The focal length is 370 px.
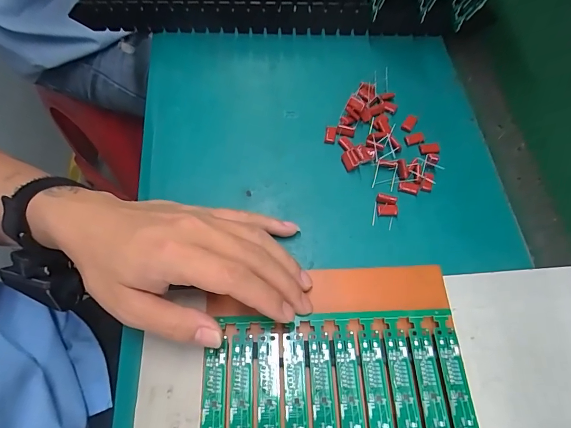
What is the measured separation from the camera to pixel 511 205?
0.301 metres

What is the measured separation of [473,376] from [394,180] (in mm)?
154

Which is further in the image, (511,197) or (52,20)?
(52,20)

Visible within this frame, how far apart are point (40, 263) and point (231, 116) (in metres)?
0.200

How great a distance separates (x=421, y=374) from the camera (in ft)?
0.765

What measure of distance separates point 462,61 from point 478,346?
11.11 inches

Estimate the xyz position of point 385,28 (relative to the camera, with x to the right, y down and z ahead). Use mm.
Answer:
(102, -189, 380)

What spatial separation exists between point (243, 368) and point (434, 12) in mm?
382

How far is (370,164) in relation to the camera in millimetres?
313

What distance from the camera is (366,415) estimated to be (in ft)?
0.728

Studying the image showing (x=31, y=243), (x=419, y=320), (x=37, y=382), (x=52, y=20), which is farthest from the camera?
(x=52, y=20)

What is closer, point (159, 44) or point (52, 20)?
point (159, 44)

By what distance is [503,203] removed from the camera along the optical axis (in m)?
0.297

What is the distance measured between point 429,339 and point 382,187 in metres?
0.125

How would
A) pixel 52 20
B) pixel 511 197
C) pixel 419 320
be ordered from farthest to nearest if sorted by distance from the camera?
pixel 52 20
pixel 511 197
pixel 419 320

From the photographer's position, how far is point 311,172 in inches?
12.70

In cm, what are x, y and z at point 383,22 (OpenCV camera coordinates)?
(9.7, -19.1, 37.2)

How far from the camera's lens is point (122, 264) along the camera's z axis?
0.731ft

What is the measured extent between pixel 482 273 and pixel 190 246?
210 millimetres

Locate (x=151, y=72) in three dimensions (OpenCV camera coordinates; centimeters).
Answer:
(-12.8, -13.6, 35.5)

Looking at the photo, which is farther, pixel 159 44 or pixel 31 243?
pixel 159 44

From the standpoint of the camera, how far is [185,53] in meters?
0.376

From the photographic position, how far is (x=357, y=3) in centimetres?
36.2
